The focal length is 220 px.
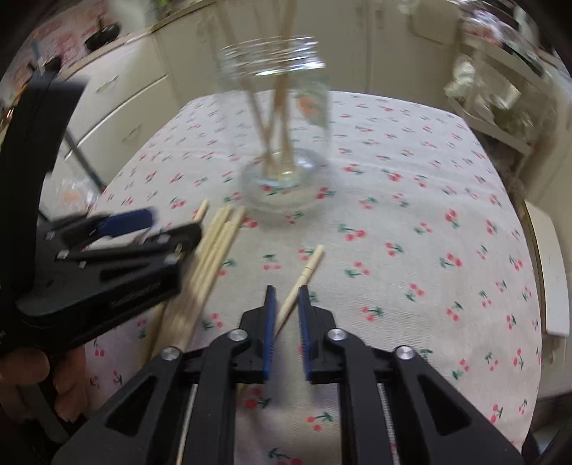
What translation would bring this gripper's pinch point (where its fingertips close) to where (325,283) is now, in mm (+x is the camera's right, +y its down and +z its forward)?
(22, -10, 4)

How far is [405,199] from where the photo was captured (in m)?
0.162

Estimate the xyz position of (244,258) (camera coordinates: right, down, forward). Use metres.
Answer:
(-0.030, 0.013, 0.150)

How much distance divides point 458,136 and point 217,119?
1.143ft

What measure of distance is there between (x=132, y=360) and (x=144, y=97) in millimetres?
1331

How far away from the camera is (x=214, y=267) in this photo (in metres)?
0.147

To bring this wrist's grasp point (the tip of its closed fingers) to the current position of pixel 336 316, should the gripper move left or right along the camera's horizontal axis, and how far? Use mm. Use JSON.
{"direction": "right", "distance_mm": 27}

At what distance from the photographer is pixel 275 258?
0.483ft

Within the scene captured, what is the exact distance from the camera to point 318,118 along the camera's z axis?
0.146 metres

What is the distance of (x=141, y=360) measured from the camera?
0.110 metres

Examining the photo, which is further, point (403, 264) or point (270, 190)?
point (270, 190)

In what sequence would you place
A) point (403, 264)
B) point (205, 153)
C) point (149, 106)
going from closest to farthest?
point (403, 264), point (205, 153), point (149, 106)

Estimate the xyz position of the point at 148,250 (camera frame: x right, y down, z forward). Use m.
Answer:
(-0.068, 0.006, 0.093)

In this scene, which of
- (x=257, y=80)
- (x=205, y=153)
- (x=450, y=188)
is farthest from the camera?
(x=205, y=153)

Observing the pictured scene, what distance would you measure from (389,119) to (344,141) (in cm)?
9.1

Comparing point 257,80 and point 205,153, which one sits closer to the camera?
point 257,80

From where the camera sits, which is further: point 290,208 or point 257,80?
point 290,208

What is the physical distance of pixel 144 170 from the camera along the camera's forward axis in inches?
9.15

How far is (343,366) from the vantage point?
65 millimetres

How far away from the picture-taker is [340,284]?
132 mm

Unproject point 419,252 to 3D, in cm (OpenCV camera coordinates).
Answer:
(9.3, 0.9, 13.6)

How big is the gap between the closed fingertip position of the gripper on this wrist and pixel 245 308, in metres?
0.028

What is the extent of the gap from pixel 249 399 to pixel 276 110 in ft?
0.601

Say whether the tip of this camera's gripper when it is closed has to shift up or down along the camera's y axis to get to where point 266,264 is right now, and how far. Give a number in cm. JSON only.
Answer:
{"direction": "up", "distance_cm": 2.0}

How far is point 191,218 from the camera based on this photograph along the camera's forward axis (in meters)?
0.177

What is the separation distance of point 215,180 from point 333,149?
122 mm

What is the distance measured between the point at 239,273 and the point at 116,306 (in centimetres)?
8.6
